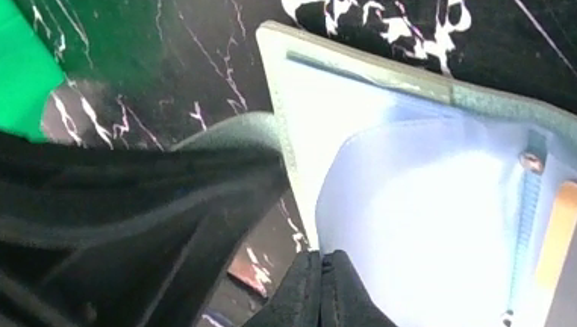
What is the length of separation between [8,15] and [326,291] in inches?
9.42

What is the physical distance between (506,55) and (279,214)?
0.478ft

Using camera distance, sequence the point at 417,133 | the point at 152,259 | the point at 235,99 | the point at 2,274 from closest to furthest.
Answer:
the point at 2,274 → the point at 417,133 → the point at 152,259 → the point at 235,99

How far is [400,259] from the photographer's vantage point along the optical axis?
0.21m

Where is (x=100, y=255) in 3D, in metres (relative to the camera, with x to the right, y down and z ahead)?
(-0.048, 0.024, 0.171)

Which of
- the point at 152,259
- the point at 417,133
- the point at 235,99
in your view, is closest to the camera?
the point at 417,133

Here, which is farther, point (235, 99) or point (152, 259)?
point (235, 99)

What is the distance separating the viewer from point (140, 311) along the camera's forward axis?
0.19 metres

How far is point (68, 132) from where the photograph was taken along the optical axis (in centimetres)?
37.9

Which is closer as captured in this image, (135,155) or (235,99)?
(135,155)

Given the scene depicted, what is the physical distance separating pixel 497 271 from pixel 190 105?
131 mm

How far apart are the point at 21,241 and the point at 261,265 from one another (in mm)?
194

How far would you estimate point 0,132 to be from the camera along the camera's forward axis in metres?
0.17

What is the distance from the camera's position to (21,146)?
0.17 meters

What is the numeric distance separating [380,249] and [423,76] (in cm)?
7.8

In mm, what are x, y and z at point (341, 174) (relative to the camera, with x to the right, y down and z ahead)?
(16, 3, 200)

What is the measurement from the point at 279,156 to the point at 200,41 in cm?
4.5

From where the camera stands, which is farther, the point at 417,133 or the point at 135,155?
the point at 135,155

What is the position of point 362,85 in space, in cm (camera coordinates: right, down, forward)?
(1.9, -2.0, 16.7)

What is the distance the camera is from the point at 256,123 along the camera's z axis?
222mm

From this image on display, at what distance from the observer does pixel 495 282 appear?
0.19 m

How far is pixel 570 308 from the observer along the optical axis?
0.16 m

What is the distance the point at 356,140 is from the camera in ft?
0.60
